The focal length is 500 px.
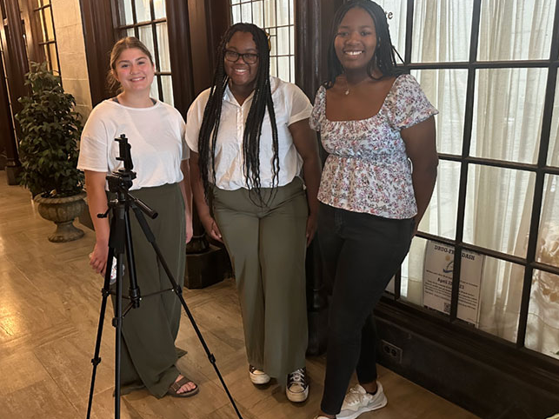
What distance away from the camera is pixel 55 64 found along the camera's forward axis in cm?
475

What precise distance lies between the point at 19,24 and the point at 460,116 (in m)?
5.33

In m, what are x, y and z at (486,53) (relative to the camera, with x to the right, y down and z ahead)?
(0.73, -0.55, 1.81)

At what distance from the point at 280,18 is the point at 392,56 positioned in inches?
47.4

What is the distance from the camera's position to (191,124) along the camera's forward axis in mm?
1990

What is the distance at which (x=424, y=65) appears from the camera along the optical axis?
1975 millimetres

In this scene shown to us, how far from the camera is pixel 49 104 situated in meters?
4.03

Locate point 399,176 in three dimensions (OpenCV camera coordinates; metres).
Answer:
(0.39, -0.11, 1.67)

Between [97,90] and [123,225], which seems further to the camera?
[97,90]

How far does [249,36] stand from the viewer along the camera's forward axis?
1813 millimetres

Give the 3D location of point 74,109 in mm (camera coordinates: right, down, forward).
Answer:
(-1845, -895, 4430)

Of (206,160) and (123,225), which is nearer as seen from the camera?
(123,225)

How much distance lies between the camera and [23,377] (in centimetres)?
238

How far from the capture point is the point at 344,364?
1805mm

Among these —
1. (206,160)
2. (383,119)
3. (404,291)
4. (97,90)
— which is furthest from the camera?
(97,90)

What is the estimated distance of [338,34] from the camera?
1645mm

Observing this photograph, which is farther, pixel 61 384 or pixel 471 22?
pixel 61 384

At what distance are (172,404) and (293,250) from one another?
0.87 metres

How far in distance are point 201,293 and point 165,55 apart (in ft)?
5.34

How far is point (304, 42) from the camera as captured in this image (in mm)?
2204

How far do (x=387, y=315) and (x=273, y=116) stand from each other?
1.07m

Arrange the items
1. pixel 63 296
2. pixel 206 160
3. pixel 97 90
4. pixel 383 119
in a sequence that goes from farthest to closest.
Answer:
pixel 97 90 → pixel 63 296 → pixel 206 160 → pixel 383 119

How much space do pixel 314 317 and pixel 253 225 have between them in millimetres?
704
